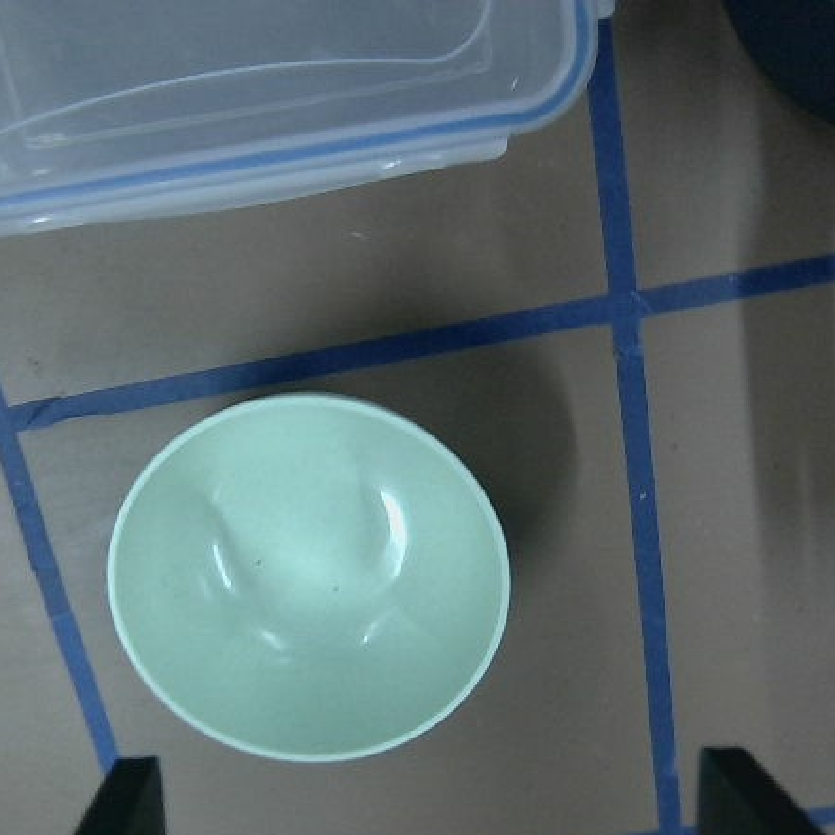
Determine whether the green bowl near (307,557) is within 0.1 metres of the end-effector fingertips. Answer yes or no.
no

